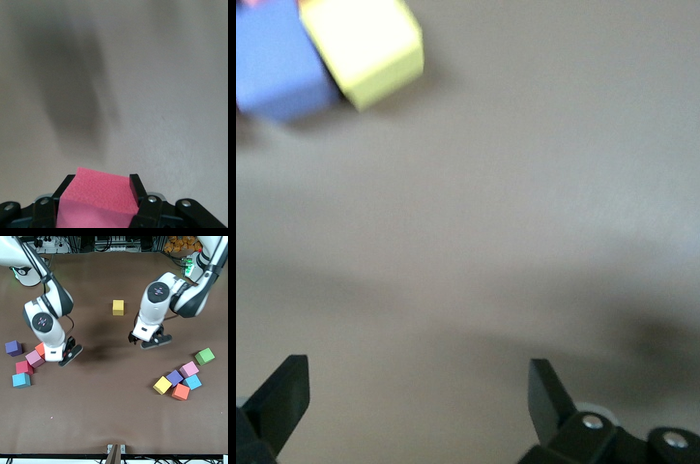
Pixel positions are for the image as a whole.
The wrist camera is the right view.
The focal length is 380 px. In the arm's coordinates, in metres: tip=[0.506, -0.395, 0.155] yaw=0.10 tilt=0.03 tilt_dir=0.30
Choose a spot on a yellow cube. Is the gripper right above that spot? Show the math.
Yellow cube: pixel (366, 44)
Going straight down, the gripper lands at: (426, 291)
Error right in the picture ~ -0.035 m
Error up in the picture ~ 0.184 m
Picture right, in the arm's axes = (cos(yaw), sin(yaw)) = (cos(0.10), sin(0.10)) = (0.995, 0.100)
Picture up, in the arm's axes = (-sin(yaw), cos(yaw)) = (-0.100, 0.995)
Move = error right * picture right + error up * picture up = -0.035 * (0.995, 0.100) + 0.184 * (-0.100, 0.995) = (-0.053, 0.180) m
Target = tip + move = (0.506, -0.395) + (-0.053, 0.180) = (0.453, -0.215) m
Distance to move = sqrt((-0.053)**2 + 0.180**2) = 0.188 m
Lined up (within 0.02 m)? 0.188 >= 0.02, so no
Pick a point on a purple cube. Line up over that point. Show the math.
Purple cube: pixel (269, 62)
Going straight down, the gripper lands at: (426, 291)
Error right in the picture ~ -0.101 m
Error up in the picture ~ 0.174 m
Picture right, in the arm's axes = (cos(yaw), sin(yaw)) = (cos(0.10), sin(0.10)) = (0.995, 0.100)
Picture up, in the arm's axes = (-sin(yaw), cos(yaw)) = (-0.100, 0.995)
Move = error right * picture right + error up * picture up = -0.101 * (0.995, 0.100) + 0.174 * (-0.100, 0.995) = (-0.118, 0.163) m
Target = tip + move = (0.506, -0.395) + (-0.118, 0.163) = (0.388, -0.232) m
Distance to move = sqrt((-0.118)**2 + 0.163**2) = 0.201 m
Lined up before the move (within 0.02 m)? 0.201 >= 0.02, so no
